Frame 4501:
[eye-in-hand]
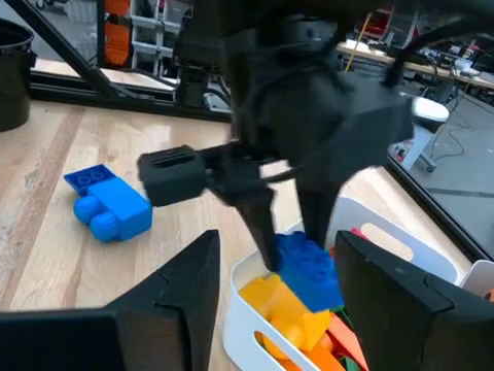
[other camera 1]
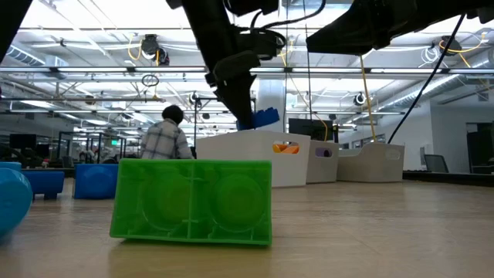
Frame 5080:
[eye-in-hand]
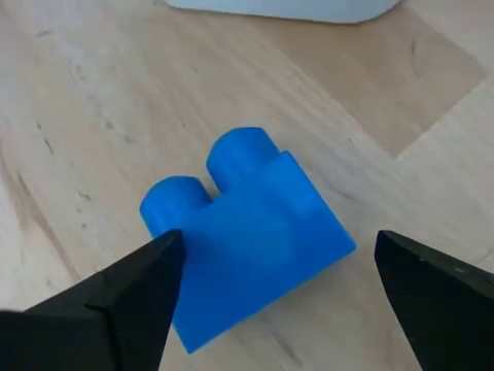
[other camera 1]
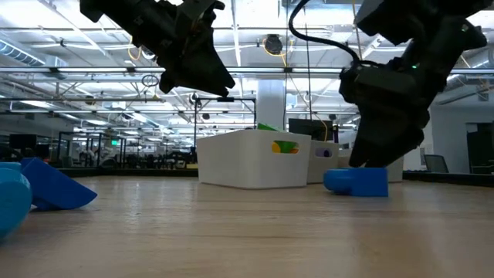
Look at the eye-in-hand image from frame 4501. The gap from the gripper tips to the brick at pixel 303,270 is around 117 millimetres.
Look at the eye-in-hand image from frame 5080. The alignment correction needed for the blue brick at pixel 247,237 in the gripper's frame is 11 millimetres left and 5 millimetres up.
